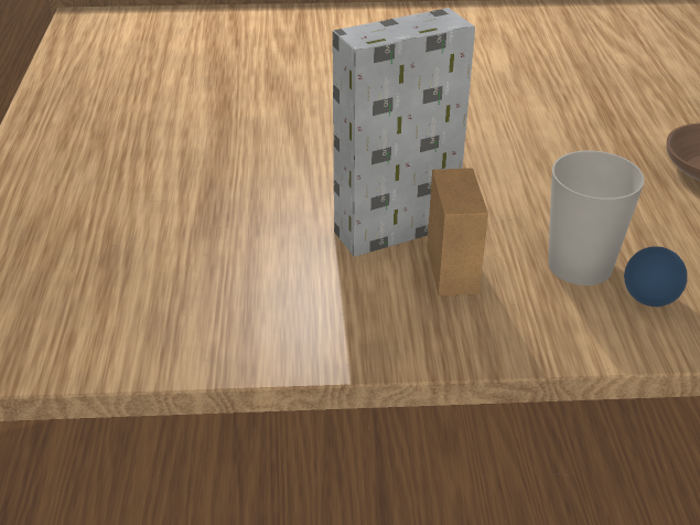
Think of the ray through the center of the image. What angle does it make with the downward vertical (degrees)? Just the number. 52
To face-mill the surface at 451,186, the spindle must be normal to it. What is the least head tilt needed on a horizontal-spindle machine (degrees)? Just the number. 90
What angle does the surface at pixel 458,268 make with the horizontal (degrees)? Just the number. 90
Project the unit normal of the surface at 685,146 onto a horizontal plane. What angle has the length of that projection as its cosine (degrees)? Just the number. 51
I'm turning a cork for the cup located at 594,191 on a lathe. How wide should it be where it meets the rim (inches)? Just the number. 3.2
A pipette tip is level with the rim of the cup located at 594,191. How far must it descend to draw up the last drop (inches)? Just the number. 4.1
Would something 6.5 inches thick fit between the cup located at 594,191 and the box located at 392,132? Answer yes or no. no
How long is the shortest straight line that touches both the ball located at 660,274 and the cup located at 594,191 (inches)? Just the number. 0.6
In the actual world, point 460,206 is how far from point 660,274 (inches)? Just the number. 7.6
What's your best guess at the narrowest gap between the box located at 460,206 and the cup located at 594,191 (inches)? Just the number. 2.7
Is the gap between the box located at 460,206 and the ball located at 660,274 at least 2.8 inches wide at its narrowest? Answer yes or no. yes
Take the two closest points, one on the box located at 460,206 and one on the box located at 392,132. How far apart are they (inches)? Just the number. 0.7
